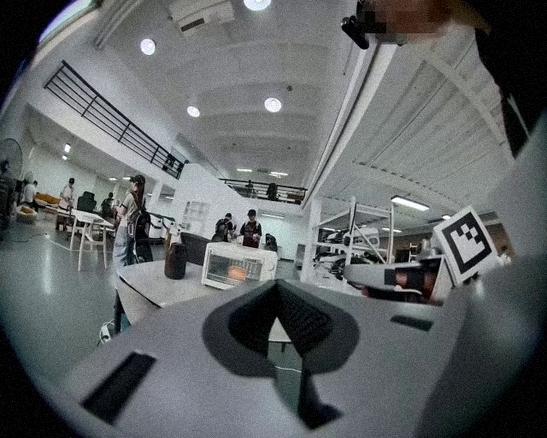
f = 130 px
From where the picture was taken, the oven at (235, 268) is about 0.8 m away.
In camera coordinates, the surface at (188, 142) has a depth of 4.8 m.
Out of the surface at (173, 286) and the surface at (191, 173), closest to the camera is the surface at (173, 286).
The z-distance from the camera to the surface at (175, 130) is 3.9 m.
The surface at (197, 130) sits 4.7 m from the camera.
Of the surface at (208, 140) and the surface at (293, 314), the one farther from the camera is the surface at (208, 140).
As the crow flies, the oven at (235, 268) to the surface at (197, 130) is 6.7 m.
